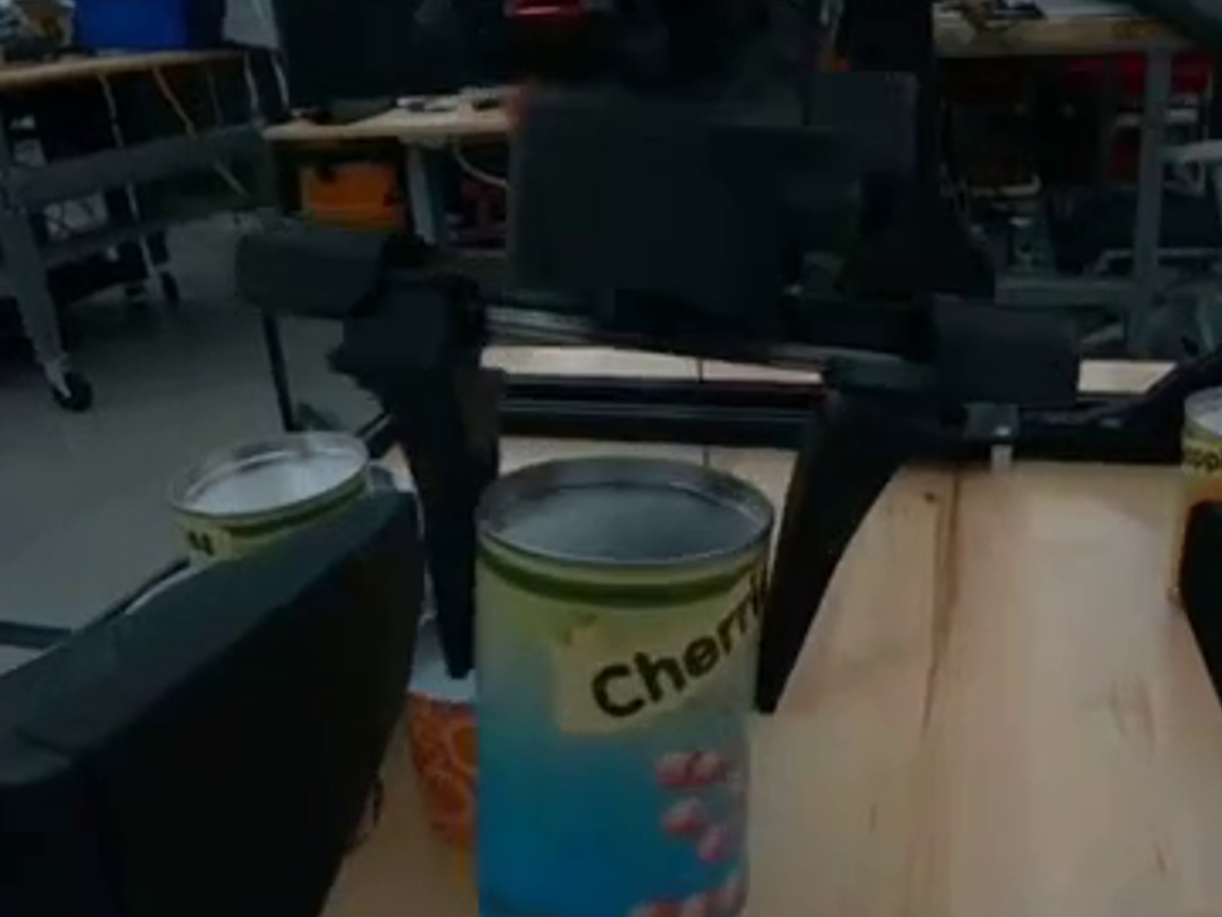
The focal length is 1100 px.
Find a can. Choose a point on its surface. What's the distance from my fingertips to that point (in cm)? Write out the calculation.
Where the fingertips would meet: pixel (832, 558), depth ≈ 11.0 cm
Can: pixel (622, 575), depth ≈ 22.5 cm
Forward = object depth - fingertip depth = 22.5 - 11.0 = 11.5 cm
Right of the fingertips ≈ -3.2 cm
Down from the fingertips ≈ 2.4 cm
Distance = √(forward² + right² + down²) = √(11.5² + (-3.2)² + 2.4²) = 12.2 cm
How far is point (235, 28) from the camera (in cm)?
348.8
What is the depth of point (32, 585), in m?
2.248
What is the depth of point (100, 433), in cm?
302.5
